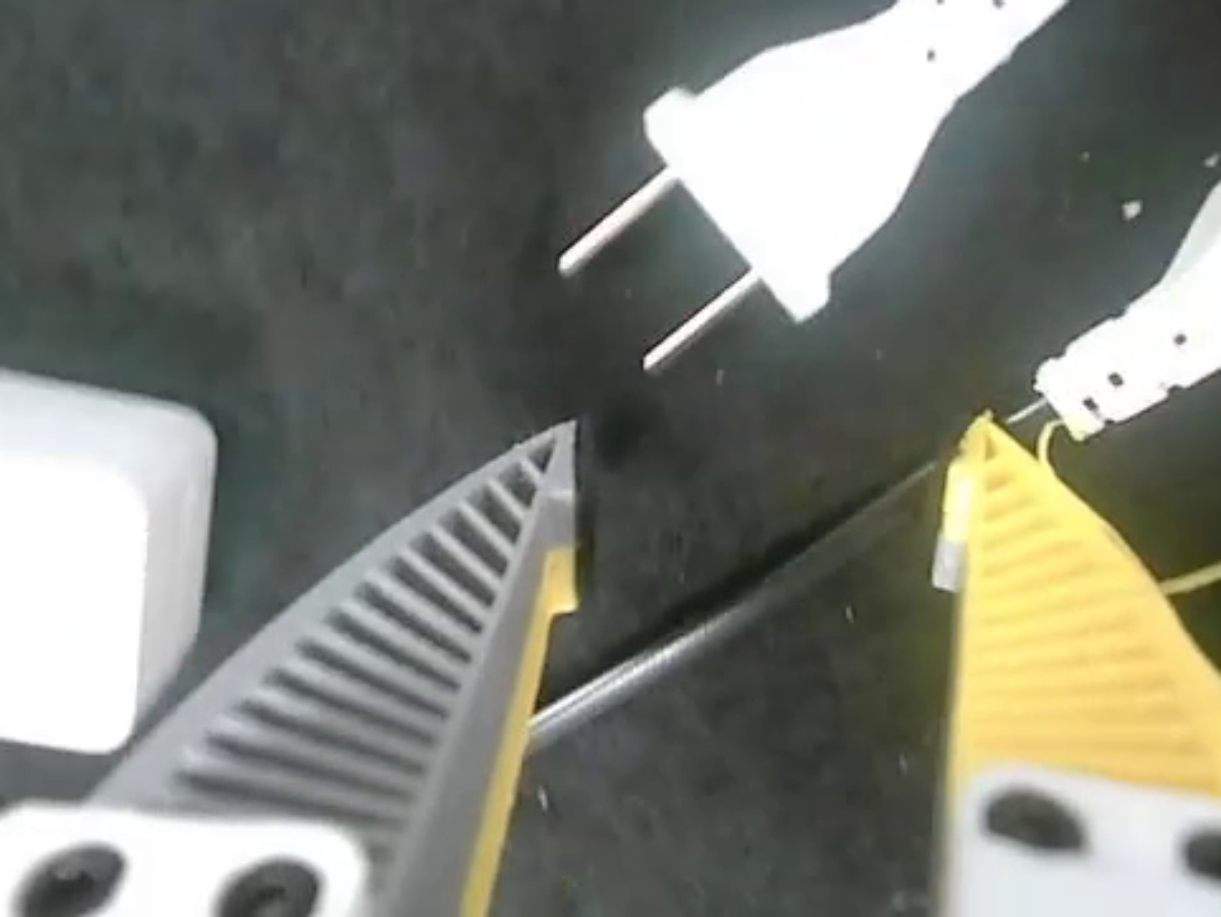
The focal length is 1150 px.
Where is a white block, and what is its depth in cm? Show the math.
Pixel: (62, 497)
Endpoints: (30, 740), (68, 383)
Span in the image = sqrt((68 - 30)^2 + (740 - 383)^2) = 359 px
Real span: about 3.2 cm
Depth = focal length * real span / span in the image = 1150 * 3.2 / 359 = 10.3 cm
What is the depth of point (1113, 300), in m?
0.108
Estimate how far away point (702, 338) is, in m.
0.109
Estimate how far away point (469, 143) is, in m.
0.104
